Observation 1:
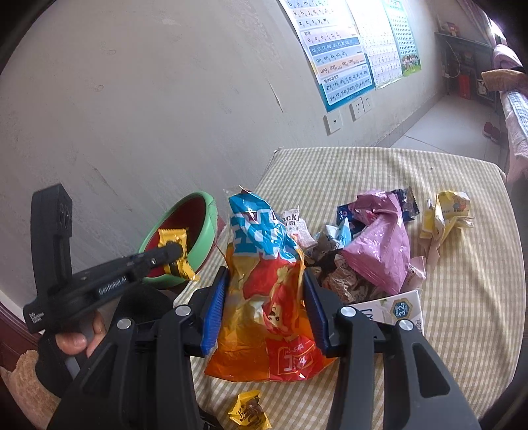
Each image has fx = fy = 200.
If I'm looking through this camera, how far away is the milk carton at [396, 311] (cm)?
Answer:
14.9 cm
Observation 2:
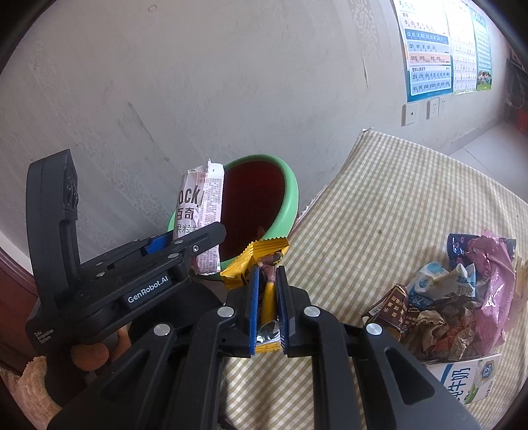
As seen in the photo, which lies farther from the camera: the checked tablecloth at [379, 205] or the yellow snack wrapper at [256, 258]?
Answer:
the checked tablecloth
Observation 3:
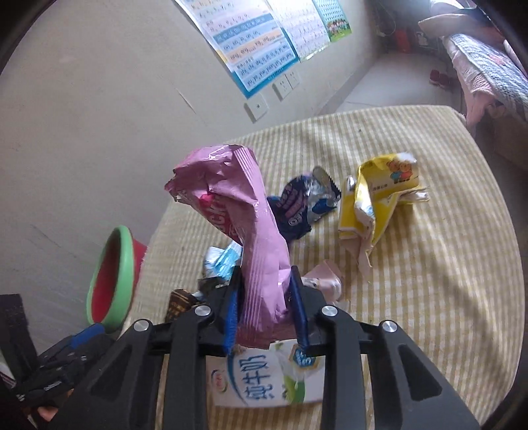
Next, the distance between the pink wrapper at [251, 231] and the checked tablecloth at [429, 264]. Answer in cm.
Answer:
15.6 cm
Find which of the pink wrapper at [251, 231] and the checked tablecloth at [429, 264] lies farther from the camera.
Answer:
the checked tablecloth
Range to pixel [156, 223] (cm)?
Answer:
60.0 cm
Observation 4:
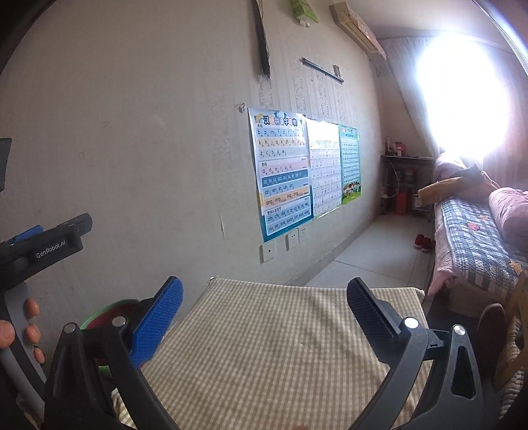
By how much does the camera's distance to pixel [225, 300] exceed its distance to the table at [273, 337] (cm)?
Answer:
12.0 cm
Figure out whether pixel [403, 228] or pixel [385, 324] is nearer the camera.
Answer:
pixel [385, 324]
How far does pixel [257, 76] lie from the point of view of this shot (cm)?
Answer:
72.2 cm
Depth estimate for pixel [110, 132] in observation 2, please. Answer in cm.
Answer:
34.9 cm
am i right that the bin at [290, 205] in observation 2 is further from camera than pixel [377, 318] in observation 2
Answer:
yes
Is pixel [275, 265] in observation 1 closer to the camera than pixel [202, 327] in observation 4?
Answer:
yes
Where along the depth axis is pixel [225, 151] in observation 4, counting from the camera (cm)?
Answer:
70.2 cm
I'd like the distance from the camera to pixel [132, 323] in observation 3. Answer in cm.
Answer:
25.7 cm
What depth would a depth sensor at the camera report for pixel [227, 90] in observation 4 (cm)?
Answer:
64.6 cm
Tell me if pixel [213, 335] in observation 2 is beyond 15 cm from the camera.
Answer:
no
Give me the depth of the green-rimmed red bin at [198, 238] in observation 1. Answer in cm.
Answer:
34.7 cm
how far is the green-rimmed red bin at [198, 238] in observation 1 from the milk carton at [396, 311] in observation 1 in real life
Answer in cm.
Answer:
31.8 cm
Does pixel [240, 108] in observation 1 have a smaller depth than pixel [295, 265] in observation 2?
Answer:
no
